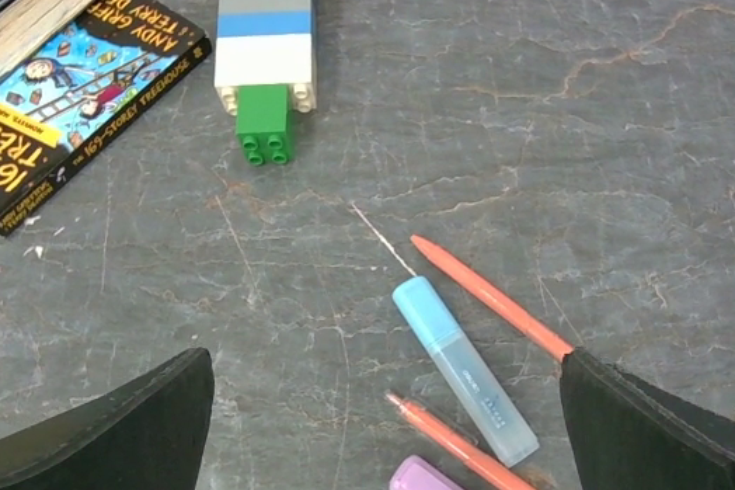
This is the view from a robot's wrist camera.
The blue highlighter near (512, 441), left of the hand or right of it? right
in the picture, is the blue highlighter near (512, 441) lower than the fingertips yes
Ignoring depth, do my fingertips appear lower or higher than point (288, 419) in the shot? higher
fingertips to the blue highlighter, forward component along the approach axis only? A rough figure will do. 6 cm
